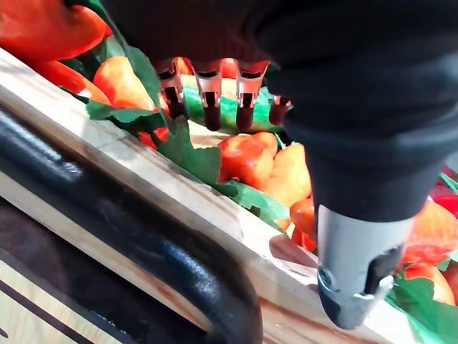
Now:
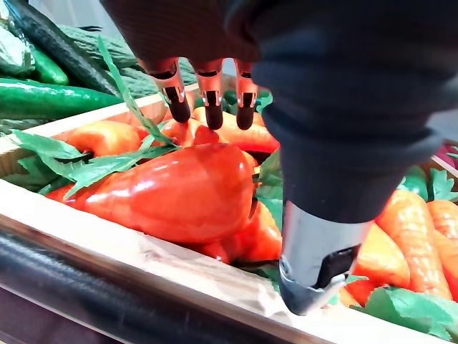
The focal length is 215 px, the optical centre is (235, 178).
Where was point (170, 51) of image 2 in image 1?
on the gripper
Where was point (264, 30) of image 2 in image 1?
on the gripper
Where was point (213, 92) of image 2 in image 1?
on the gripper
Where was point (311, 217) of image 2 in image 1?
on the gripper
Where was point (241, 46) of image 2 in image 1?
on the gripper
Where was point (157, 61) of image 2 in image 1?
on the gripper
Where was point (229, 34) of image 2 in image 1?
on the gripper
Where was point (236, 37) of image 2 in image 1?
on the gripper
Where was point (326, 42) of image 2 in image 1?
on the gripper
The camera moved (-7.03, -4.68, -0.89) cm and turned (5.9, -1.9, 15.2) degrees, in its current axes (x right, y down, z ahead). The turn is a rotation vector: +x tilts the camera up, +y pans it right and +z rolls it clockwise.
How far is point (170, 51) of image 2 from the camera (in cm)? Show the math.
Same point in image 1: it moves with the camera, so can't triangulate
Estimated depth ≈ 9.1 cm
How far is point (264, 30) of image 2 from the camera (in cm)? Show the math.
Same point in image 1: it moves with the camera, so can't triangulate
Estimated depth ≈ 5.2 cm
